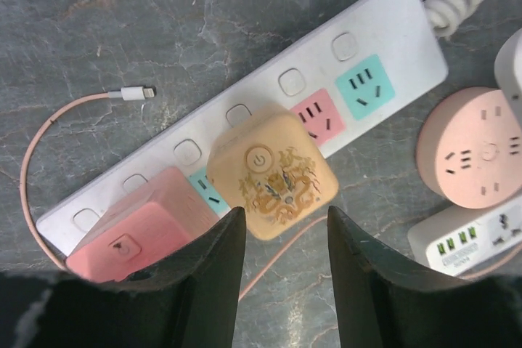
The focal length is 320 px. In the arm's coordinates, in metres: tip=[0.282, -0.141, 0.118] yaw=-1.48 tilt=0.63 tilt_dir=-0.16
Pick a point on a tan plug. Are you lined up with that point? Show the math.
Tan plug: at (272, 182)
Spot straight below the gripper: (279, 200)
Gap right in the image ≈ -0.003 m
Gap up in the image ≈ 0.009 m
Image right, in the arm's axes = (cos(yaw), sin(yaw)) = (cos(-1.48), sin(-1.48)) = (0.091, -0.996)
Image up, in the arm's axes = (-sin(yaw), cos(yaw)) = (0.996, 0.091)
Move = gap right * image right + gap up * image up = -0.003 * (0.091, -0.996) + 0.009 * (0.996, 0.091) = (0.009, 0.004) m
New position = tip + move = (0.282, -0.141) + (0.009, 0.004) = (0.291, -0.137) m
Length of the move = sqrt(0.009^2 + 0.004^2) = 0.010 m
Lined up (within 0.02 m)? 0.010 < 0.02, so yes
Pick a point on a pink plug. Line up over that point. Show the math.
Pink plug: at (140, 232)
Spot straight below the gripper: (279, 200)
Gap right in the image ≈ -0.072 m
Gap up in the image ≈ -0.014 m
Image right, in the arm's axes = (cos(yaw), sin(yaw)) = (cos(-1.48), sin(-1.48)) = (0.091, -0.996)
Image up, in the arm's axes = (-sin(yaw), cos(yaw)) = (0.996, 0.091)
Move = gap right * image right + gap up * image up = -0.072 * (0.091, -0.996) + (-0.014) * (0.996, 0.091) = (-0.020, 0.070) m
New position = tip + move = (0.282, -0.141) + (-0.020, 0.070) = (0.262, -0.071) m
Length of the move = sqrt((-0.020)^2 + 0.070^2) = 0.073 m
Lined up already (within 0.02 m)? 0.073 >= 0.02, so no
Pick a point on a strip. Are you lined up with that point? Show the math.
Strip: at (383, 30)
Spot straight below the gripper: (279, 200)
Gap right in the image ≈ 0.080 m
Gap up in the image ≈ 0.094 m
Image right, in the arm's axes = (cos(yaw), sin(yaw)) = (cos(-1.48), sin(-1.48)) = (0.091, -0.996)
Image up, in the arm's axes = (-sin(yaw), cos(yaw)) = (0.996, 0.091)
Move = gap right * image right + gap up * image up = 0.080 * (0.091, -0.996) + 0.094 * (0.996, 0.091) = (0.101, -0.071) m
New position = tip + move = (0.282, -0.141) + (0.101, -0.071) = (0.383, -0.212) m
Length of the move = sqrt(0.101^2 + (-0.071)^2) = 0.123 m
Lined up (within 0.02 m)? 0.123 >= 0.02, so no
